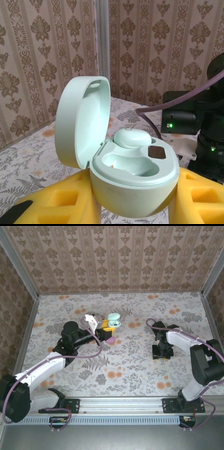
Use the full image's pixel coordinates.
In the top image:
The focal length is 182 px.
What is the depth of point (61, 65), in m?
0.659
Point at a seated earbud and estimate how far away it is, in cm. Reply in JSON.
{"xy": [132, 138], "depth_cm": 9.5}
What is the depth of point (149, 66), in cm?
75.6
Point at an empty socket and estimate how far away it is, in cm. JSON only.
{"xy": [129, 165], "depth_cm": 8.3}
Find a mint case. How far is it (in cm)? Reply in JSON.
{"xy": [134, 184], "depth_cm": 6.4}
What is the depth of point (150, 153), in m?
0.086
